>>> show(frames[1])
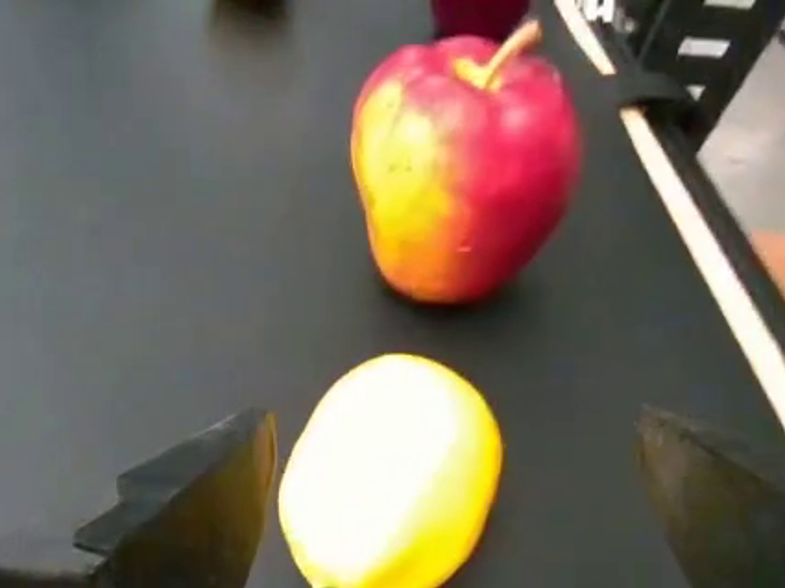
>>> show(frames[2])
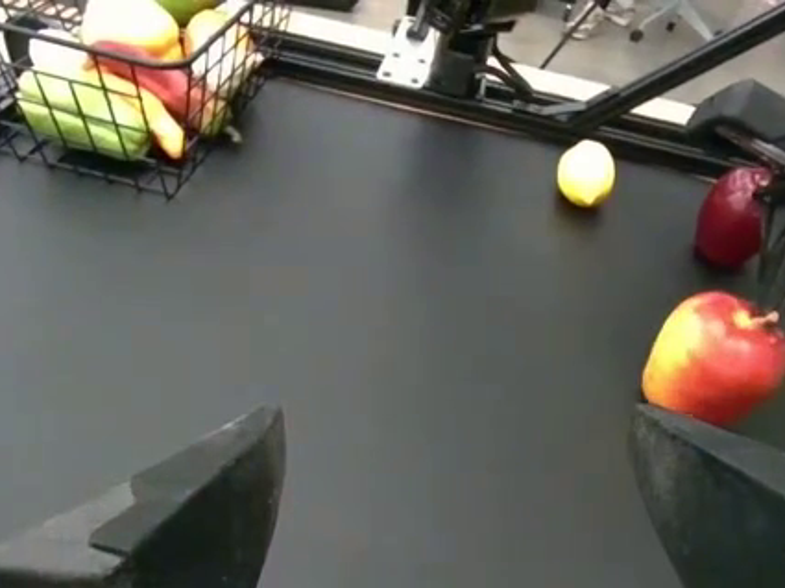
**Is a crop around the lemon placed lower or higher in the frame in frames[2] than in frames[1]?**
higher

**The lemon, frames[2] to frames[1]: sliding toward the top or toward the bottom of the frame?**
toward the bottom

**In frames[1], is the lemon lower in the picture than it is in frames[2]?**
yes

